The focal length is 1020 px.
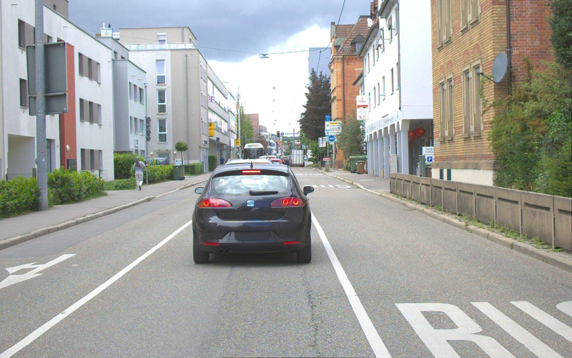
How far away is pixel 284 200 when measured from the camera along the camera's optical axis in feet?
45.5

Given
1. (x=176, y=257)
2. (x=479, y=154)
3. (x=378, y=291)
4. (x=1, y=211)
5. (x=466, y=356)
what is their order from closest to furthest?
(x=466, y=356)
(x=378, y=291)
(x=176, y=257)
(x=1, y=211)
(x=479, y=154)

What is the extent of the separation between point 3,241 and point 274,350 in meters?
12.2

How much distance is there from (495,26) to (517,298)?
18.5 m

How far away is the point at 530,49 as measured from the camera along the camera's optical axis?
90.7 feet

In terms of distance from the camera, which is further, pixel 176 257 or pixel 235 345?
pixel 176 257

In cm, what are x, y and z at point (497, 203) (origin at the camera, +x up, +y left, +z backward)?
(-56, -424, -2025)

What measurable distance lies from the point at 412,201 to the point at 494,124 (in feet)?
13.7

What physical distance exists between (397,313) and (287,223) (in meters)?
3.89

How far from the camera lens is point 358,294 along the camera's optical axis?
11.6 meters

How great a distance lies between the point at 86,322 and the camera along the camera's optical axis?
10.0m

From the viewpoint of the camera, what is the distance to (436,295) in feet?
37.8

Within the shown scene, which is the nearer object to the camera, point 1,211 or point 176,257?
point 176,257

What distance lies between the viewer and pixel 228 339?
28.9 ft

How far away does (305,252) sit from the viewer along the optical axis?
1410cm

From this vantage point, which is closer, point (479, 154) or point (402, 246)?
point (402, 246)

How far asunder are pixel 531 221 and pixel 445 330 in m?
8.55

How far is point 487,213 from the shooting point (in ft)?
70.4

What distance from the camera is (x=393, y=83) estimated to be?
5988cm

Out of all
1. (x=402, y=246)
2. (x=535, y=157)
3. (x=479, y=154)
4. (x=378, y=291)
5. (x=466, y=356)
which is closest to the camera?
(x=466, y=356)

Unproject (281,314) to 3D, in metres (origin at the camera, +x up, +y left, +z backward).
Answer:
(-1.36, 0.03, -10.04)

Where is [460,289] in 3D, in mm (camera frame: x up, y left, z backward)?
(-1334, -2082, -12049)

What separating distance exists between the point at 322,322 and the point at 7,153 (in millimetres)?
36948
